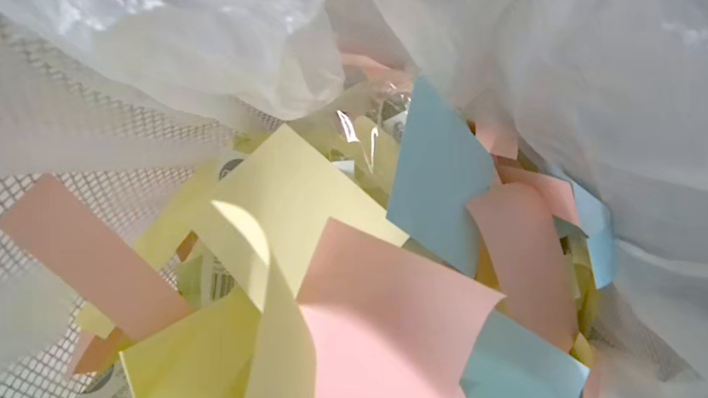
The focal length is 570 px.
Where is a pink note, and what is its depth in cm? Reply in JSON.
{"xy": [52, 226], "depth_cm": 16.4}
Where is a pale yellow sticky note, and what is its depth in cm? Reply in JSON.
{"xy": [182, 367], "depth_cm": 18.1}
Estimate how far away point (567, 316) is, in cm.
24.4
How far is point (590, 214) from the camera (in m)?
0.216
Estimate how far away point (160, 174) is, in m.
0.212
